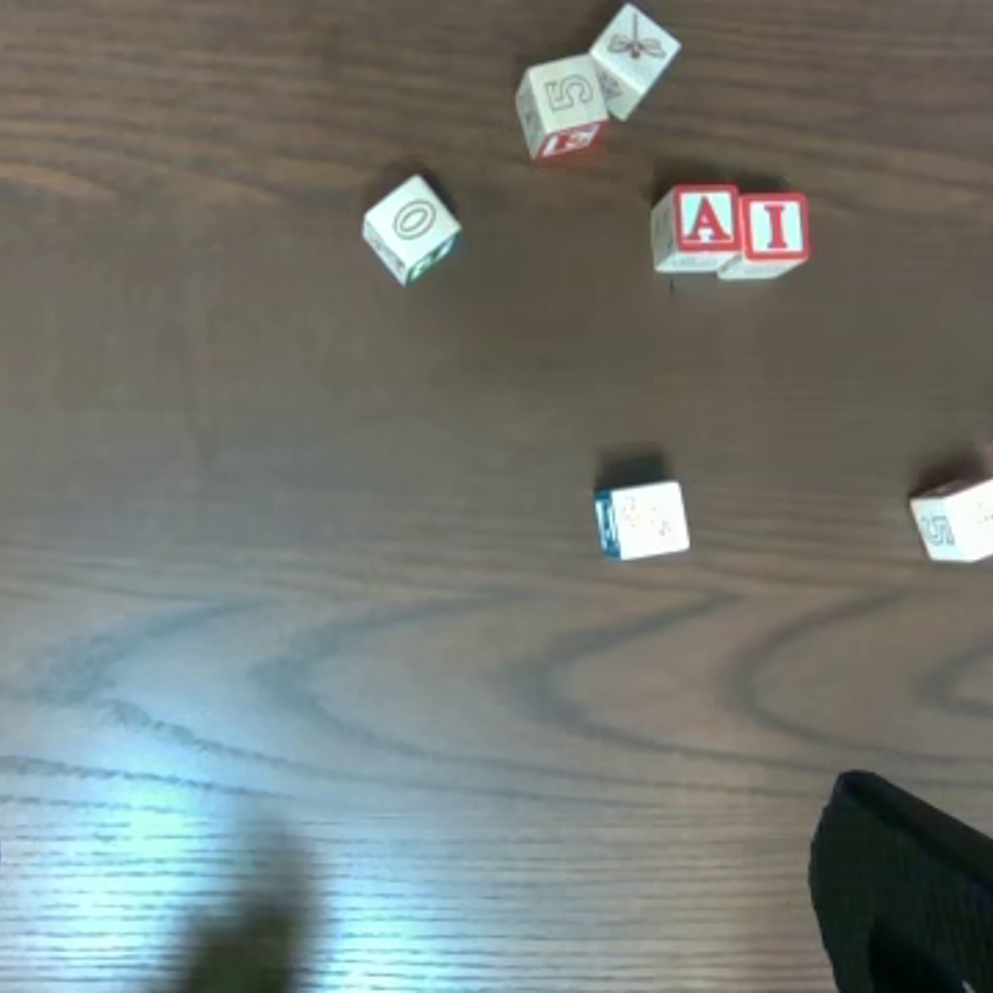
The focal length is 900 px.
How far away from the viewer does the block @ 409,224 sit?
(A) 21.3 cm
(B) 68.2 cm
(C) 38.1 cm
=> (C)
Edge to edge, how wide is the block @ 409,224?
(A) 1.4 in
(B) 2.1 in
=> (A)
